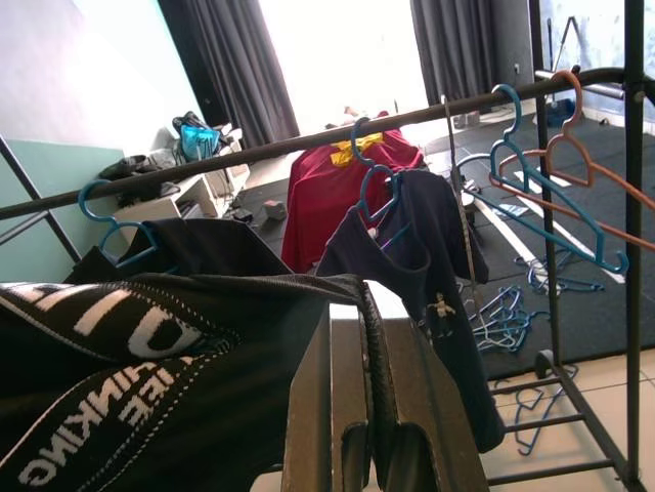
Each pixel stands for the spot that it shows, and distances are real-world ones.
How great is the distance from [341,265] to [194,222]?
0.887ft

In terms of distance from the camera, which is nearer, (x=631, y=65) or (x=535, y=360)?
(x=631, y=65)

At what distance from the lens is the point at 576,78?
1.738 feet

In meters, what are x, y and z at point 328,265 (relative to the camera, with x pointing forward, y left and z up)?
(0.494, -0.002, -0.030)

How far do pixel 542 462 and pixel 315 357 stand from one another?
110.9cm

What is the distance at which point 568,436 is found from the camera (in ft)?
3.221

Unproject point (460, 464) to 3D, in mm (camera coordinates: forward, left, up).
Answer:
(64, -21, -35)

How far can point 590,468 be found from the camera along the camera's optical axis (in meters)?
0.862

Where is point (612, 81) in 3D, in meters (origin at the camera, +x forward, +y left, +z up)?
(0.530, -0.365, 0.202)

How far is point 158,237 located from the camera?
1.983 feet

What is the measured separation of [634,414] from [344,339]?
0.846m

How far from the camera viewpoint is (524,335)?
1328 millimetres

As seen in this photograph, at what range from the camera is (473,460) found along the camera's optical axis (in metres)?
0.065

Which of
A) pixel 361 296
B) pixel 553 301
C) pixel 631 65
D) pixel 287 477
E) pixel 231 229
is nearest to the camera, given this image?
pixel 287 477

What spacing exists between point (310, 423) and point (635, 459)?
0.936 m

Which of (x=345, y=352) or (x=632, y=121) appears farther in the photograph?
(x=632, y=121)

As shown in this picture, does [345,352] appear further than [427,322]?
No

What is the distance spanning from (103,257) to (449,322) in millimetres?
481

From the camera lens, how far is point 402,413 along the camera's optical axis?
69 millimetres

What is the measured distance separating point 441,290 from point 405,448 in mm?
528

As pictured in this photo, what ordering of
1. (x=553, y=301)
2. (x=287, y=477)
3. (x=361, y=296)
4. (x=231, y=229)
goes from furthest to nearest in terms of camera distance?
(x=553, y=301)
(x=231, y=229)
(x=361, y=296)
(x=287, y=477)

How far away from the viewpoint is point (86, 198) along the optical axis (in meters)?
0.541

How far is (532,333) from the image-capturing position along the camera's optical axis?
4.348ft
